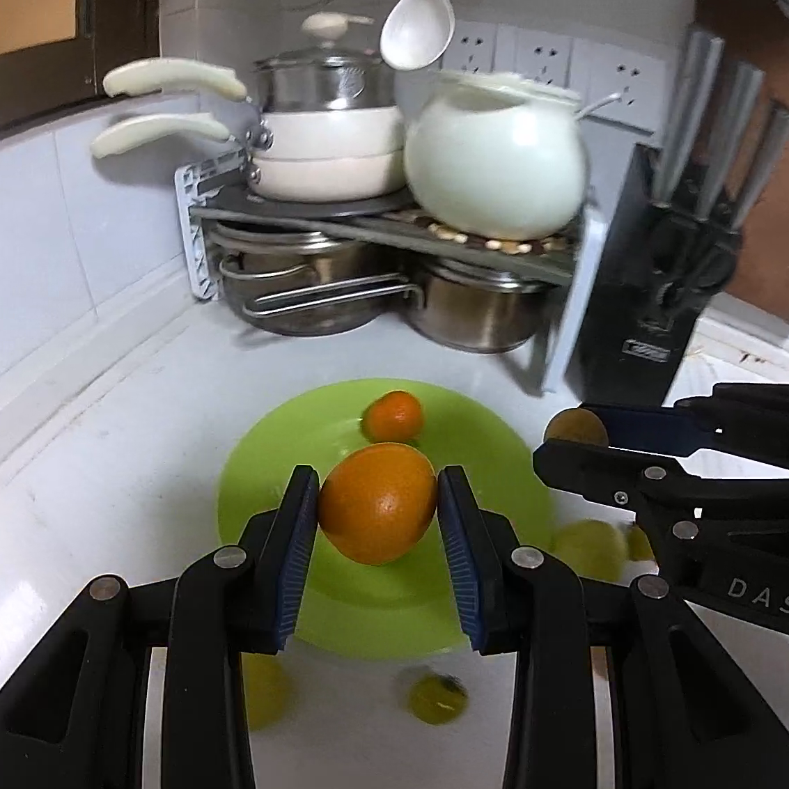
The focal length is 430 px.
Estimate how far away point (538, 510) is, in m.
0.256
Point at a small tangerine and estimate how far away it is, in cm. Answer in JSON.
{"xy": [395, 414], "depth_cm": 29.5}
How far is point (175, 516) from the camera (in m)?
0.260
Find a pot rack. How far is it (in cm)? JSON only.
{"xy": [375, 230], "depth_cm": 33.3}
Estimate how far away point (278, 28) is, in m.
0.353
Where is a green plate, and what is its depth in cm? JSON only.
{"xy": [271, 487], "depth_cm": 27.4}
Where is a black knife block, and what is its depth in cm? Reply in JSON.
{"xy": [661, 285], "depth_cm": 27.5}
